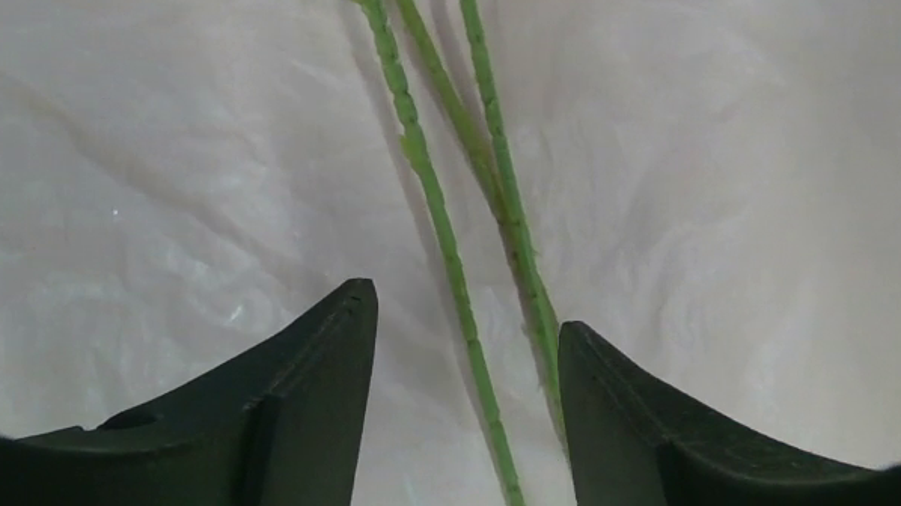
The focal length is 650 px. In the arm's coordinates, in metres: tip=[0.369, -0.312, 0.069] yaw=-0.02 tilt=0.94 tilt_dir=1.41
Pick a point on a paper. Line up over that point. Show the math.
Paper: at (109, 179)
Going straight down, the gripper lands at: (427, 319)
Offset right in the image ~ -0.092 m
Offset up in the image ~ 0.038 m
Image right, in the arm's axes = (cos(yaw), sin(yaw)) = (cos(-0.02), sin(-0.02)) = (1.000, -0.020)
Image up, in the arm's axes = (-sin(yaw), cos(yaw)) = (0.020, 1.000)
Move = offset right * image right + offset up * image up = -0.092 * (1.000, -0.020) + 0.038 * (0.020, 1.000) = (-0.091, 0.040) m
Target = tip + move = (0.369, -0.312) + (-0.091, 0.040) = (0.278, -0.272) m
Distance to move = sqrt((-0.091)**2 + 0.040**2) = 0.099 m
Lined up before the move (within 0.02 m)? 0.099 >= 0.02, so no
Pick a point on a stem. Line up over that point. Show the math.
Stem: at (513, 220)
Going straight down, the gripper lands at: (427, 319)
Offset right in the image ~ 0.025 m
Offset up in the image ~ 0.031 m
Image right, in the arm's axes = (cos(yaw), sin(yaw)) = (cos(-0.02), sin(-0.02)) = (1.000, -0.020)
Image up, in the arm's axes = (-sin(yaw), cos(yaw)) = (0.020, 1.000)
Move = offset right * image right + offset up * image up = 0.025 * (1.000, -0.020) + 0.031 * (0.020, 1.000) = (0.026, 0.030) m
Target = tip + move = (0.369, -0.312) + (0.026, 0.030) = (0.395, -0.282) m
Distance to move = sqrt(0.026**2 + 0.030**2) = 0.040 m
Lined up before the move (within 0.02 m)? 0.040 >= 0.02, so no
